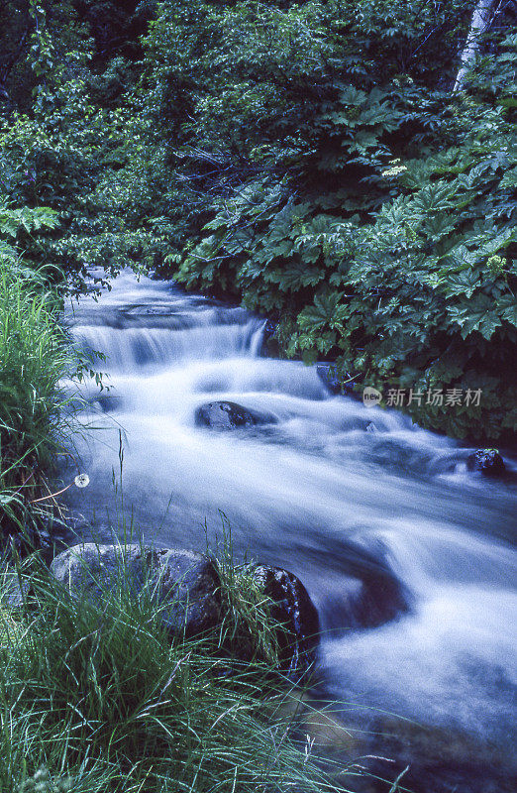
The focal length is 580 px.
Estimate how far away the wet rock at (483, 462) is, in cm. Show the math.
Opposite edges: (466, 462), (504, 462)
Real size ≈ 33.9 cm
Size in pixels = 504 - 466 = 38 px
Depth = focal length · real size / size in pixels = 580 · 33.9 / 38 = 517.4 cm
